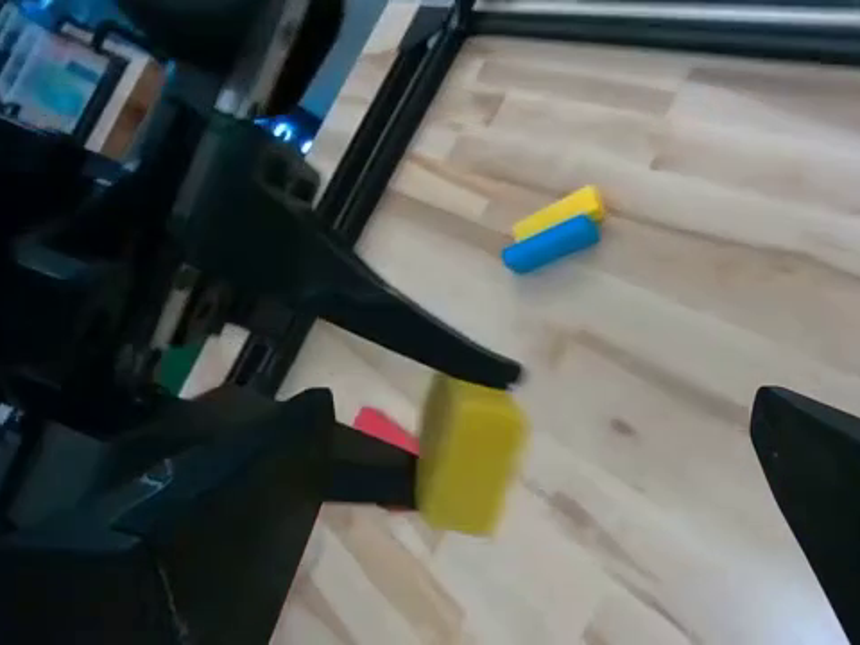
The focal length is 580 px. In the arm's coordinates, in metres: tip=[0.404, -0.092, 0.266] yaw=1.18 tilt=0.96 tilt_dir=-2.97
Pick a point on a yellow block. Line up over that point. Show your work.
Yellow block: pixel (583, 203)
Where the gripper would land: (831, 513)
Gap right in the picture ≈ -0.124 m
Gap up in the picture ≈ 0.230 m
Picture right, in the arm's axes = (cos(yaw), sin(yaw)) = (cos(1.18), sin(1.18)) = (0.381, 0.925)
Picture up, in the arm's axes = (-sin(yaw), cos(yaw)) = (-0.925, 0.381)
Move = gap right × picture right + gap up × picture up = -0.124 × (0.381, 0.925) + 0.230 × (-0.925, 0.381) = (-0.260, -0.027) m
New position = tip + move = (0.404, -0.092) + (-0.260, -0.027) = (0.144, -0.119) m
Length of the move = √((-0.260)² + (-0.027)²) = 0.261 m
Already lined up (within 0.02 m)? 0.261 ≥ 0.02, so no
